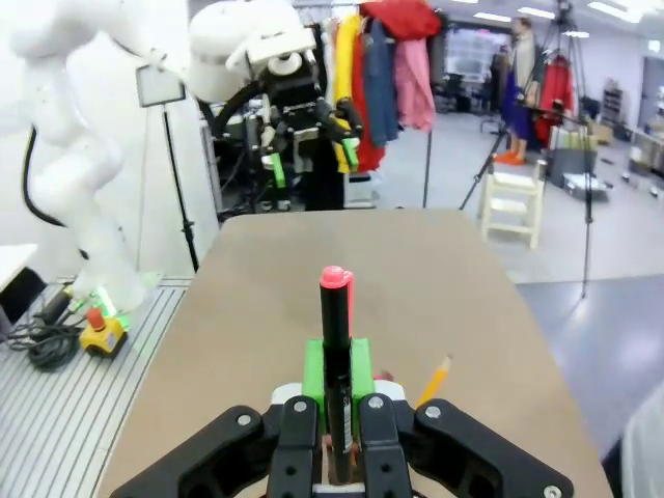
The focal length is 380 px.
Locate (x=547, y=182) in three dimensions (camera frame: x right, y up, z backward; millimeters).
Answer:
(2399, 846, -3674)

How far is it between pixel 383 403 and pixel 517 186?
8.655 feet

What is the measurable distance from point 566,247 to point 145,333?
2837 mm

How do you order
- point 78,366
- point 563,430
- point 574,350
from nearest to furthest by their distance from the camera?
1. point 563,430
2. point 78,366
3. point 574,350

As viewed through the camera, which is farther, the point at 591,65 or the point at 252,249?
the point at 591,65

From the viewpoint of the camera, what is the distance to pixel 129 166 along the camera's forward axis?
56.66 inches

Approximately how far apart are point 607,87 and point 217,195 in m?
6.586

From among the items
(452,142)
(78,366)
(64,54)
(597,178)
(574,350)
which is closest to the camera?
(64,54)

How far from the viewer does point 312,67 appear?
44.2cm

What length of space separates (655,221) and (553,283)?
6.860 ft

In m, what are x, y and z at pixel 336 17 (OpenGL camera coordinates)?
(0.023, 1.171, -1.576)

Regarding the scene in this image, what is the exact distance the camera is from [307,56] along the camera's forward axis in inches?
17.33

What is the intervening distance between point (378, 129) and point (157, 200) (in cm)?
110.2

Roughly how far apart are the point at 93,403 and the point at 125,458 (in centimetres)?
30.0

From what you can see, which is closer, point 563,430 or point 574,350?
point 563,430

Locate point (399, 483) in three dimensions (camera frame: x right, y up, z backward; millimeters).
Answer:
(16, -53, -77)

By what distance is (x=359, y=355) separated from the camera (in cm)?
13.0

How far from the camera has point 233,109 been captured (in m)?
0.501

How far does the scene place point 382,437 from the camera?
0.306 ft

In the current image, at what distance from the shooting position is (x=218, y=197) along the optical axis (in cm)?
320.0

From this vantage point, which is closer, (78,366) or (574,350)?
(78,366)

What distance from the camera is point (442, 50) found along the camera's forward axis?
5.425ft

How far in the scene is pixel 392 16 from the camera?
151.1cm
